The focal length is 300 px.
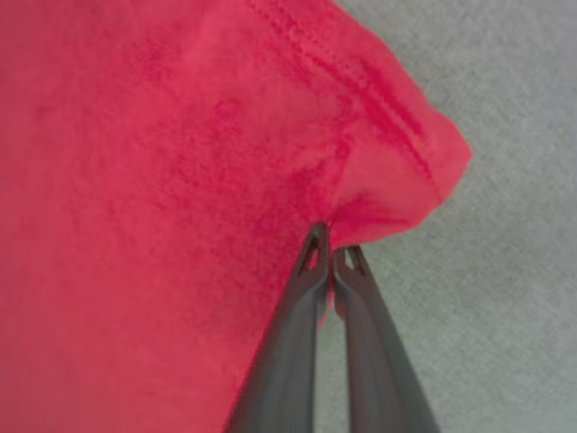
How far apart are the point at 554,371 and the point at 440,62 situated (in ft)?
0.565

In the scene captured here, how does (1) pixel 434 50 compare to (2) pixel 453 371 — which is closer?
(1) pixel 434 50

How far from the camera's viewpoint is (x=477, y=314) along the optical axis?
126 millimetres

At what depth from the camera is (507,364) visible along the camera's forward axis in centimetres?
13.6

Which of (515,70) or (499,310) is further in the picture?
(499,310)

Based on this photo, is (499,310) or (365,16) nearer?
(365,16)

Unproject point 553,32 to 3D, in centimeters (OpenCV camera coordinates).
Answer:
(10.4, -7.3, 10.0)

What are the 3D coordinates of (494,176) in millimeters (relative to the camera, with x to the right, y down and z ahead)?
(84, -16, 111)

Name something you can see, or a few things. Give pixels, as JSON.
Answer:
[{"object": "garment", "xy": [386, 181]}]

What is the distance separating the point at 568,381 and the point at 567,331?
1.49 inches

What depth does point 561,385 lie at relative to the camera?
0.472 feet

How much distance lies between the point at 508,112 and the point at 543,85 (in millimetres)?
20

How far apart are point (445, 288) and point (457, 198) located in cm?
4.0

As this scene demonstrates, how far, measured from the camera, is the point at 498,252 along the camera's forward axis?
11.9 centimetres

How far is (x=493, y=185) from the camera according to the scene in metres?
0.111

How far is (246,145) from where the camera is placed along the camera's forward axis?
0.374 feet

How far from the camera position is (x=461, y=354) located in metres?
0.132

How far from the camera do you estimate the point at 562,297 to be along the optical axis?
128mm
